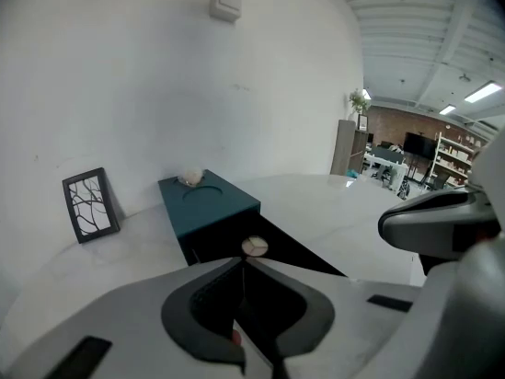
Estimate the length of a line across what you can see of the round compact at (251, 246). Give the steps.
True size ≈ 4.2 cm
Endpoints: (241, 246), (268, 246)
Apparent size = 268 - 241 = 27 px
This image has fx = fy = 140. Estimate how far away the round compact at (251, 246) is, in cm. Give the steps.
Distance from the camera = focal length * true size / apparent size = 140 * 4.2 / 27 = 21.8 cm
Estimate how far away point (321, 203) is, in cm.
36.9
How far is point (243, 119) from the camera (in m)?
0.425
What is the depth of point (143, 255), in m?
0.209
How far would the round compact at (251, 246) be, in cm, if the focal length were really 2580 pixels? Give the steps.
Distance from the camera = focal length * true size / apparent size = 2580 * 4.2 / 27 = 401.3 cm
